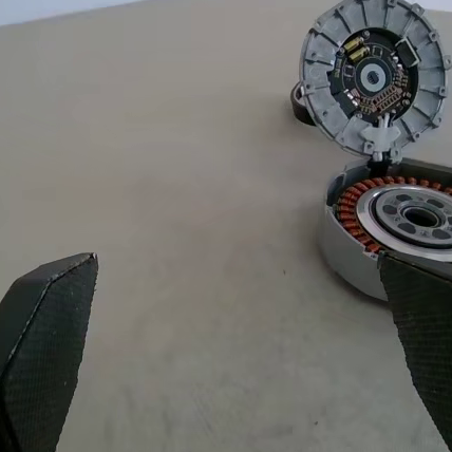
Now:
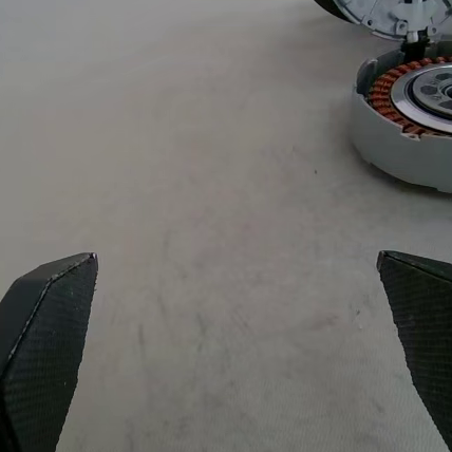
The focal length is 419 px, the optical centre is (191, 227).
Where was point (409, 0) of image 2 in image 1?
[376, 124]
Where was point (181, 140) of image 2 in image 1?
[160, 224]
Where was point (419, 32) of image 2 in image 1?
[383, 153]
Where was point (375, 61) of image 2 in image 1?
[344, 174]
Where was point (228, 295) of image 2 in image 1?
[195, 393]
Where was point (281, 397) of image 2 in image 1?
out of view
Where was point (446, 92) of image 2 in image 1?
[404, 213]
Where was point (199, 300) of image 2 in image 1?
[166, 396]
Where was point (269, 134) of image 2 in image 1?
[244, 228]
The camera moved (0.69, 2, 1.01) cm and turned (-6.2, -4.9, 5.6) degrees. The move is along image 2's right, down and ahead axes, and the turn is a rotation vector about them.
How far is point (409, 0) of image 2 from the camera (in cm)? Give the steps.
Same point in image 1: (376, 124)
Lens distortion: too large to triangulate
Depth ~ 20.4 cm
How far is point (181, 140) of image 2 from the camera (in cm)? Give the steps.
Same point in image 1: (160, 224)
Lens distortion: small
With the camera's turn undone = (160, 224) rotated by (6.2, 4.9, -5.6) degrees = (193, 180)
Parallax in y = 180 - 140 = 40 px
Pixels from centre = 180 - 227 = -47 px
Depth = (focal length * move down - pixels from centre * move ahead) / parallax = (419 * 2 - (-47) * 1.01) / 40 = (838 - (-47.47)) / 40 = 885.47 / 40 = 22.1 cm
